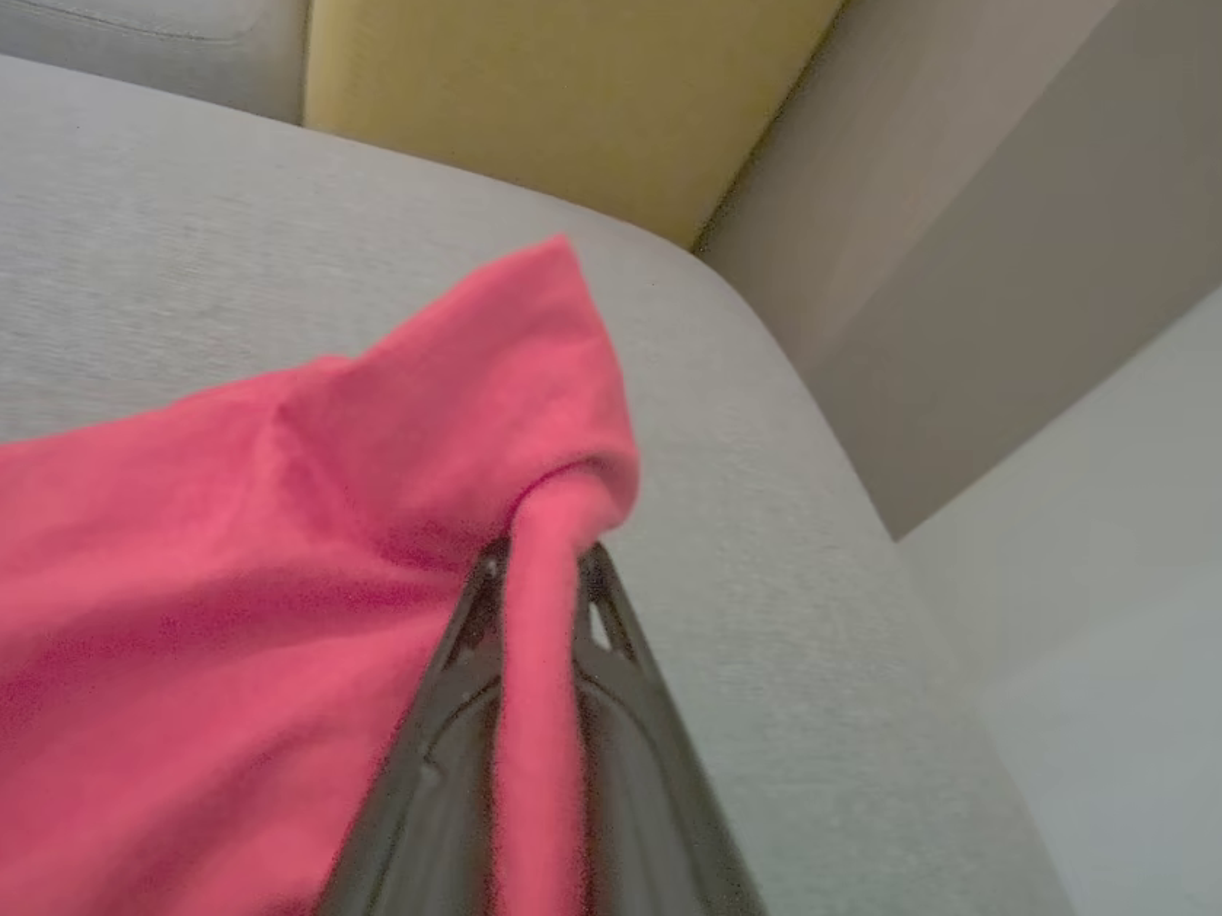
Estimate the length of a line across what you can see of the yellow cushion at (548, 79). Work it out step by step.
Real span ≈ 31.4 cm
Edge pixels: (308, 79), (794, 79)
Apparent span = 794 - 308 = 486 px
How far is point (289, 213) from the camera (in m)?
0.309
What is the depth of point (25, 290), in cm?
22.1
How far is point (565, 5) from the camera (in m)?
0.403
